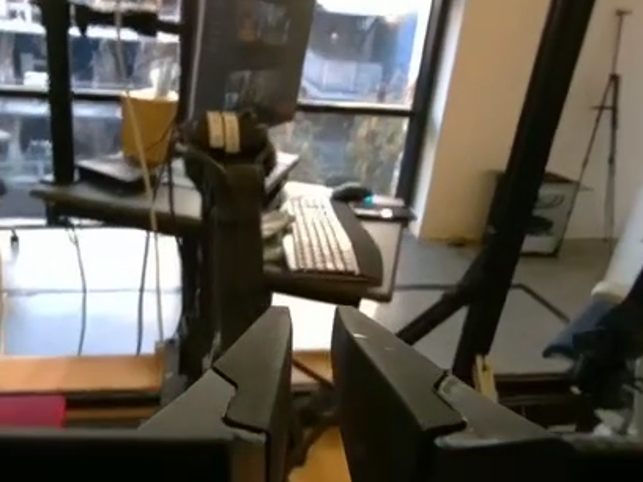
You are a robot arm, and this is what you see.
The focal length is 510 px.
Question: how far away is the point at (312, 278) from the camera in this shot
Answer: 969 mm

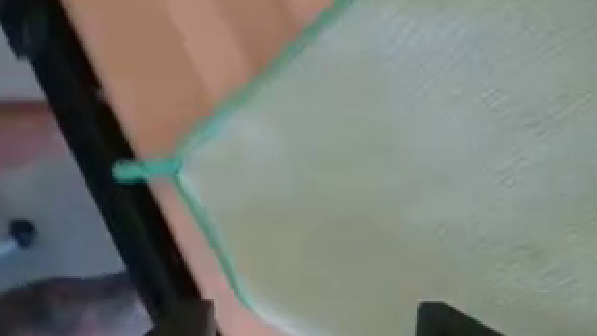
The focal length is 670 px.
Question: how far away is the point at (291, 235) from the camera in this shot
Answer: 259 mm

